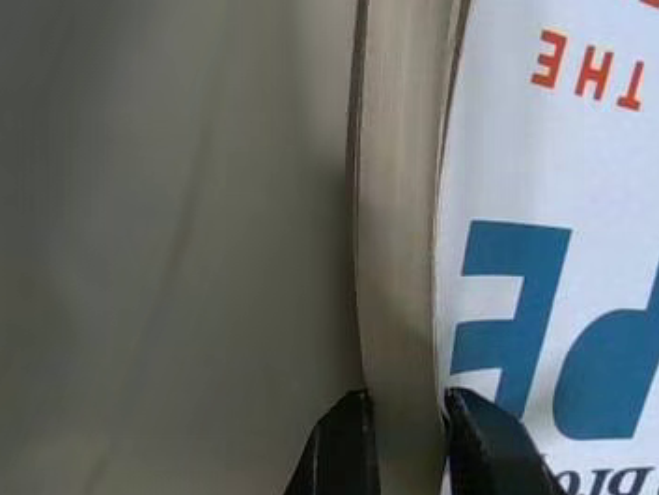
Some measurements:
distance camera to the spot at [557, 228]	103 mm.
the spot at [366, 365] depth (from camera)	98 mm.
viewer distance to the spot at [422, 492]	97 mm.
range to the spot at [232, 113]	99 mm.
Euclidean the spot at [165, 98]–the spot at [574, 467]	82 mm.
